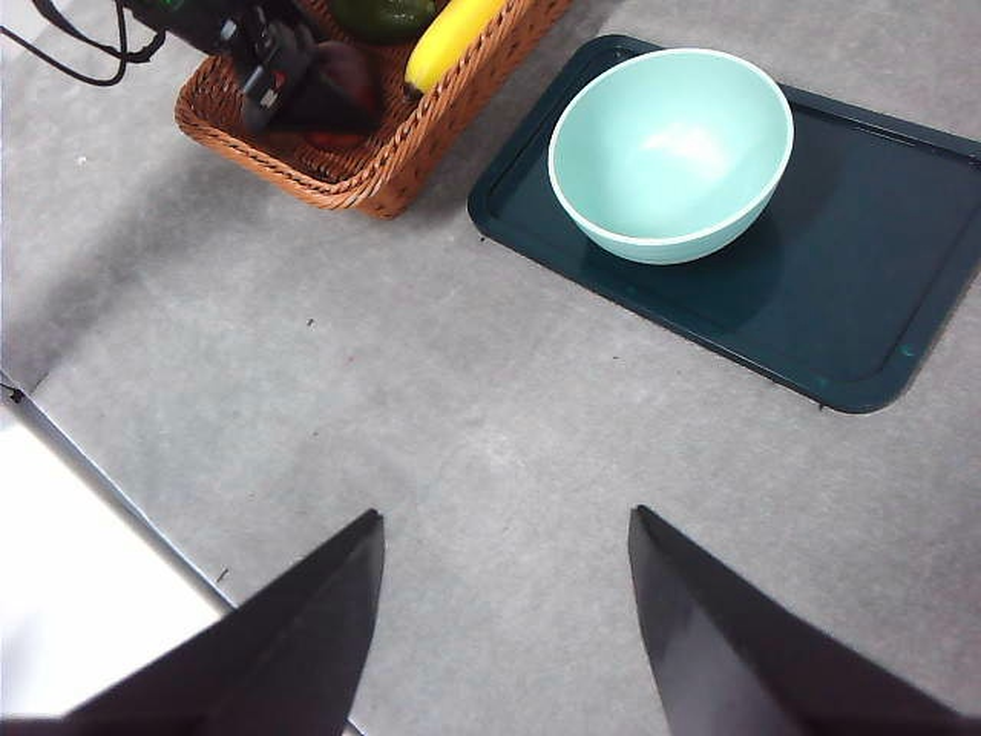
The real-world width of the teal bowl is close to one hundred twenty millimetres.
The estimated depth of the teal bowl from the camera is four hundred millimetres.
